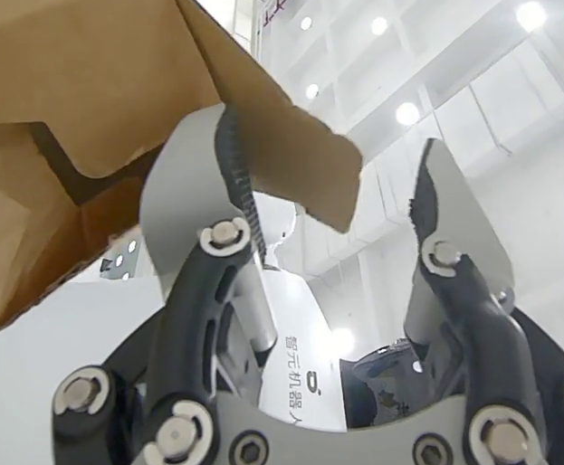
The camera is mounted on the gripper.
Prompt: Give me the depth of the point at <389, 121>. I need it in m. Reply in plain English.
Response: The distance between the lens and the point at <389, 121> is 5.736 m.

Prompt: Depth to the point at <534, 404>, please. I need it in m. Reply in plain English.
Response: The point at <534, 404> is at a depth of 0.067 m.

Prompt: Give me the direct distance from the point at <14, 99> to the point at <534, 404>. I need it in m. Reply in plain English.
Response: The straight-line distance between the point at <14, 99> and the point at <534, 404> is 0.108 m.

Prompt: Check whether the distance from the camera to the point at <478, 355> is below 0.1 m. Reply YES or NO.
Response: YES

